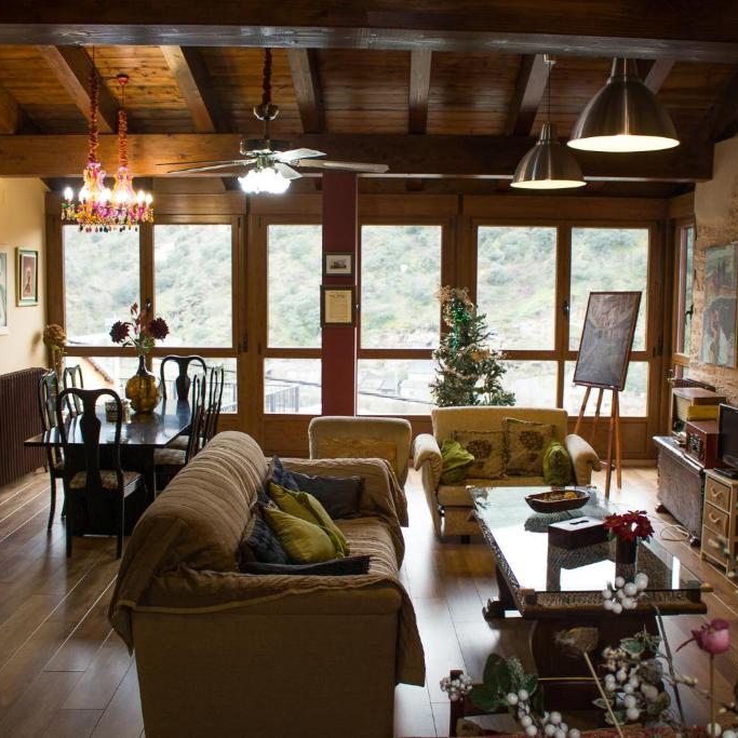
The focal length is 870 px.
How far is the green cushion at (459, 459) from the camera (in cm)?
581.2
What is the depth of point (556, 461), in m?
5.777
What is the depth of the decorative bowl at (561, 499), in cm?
469.5
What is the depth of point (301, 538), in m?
3.688
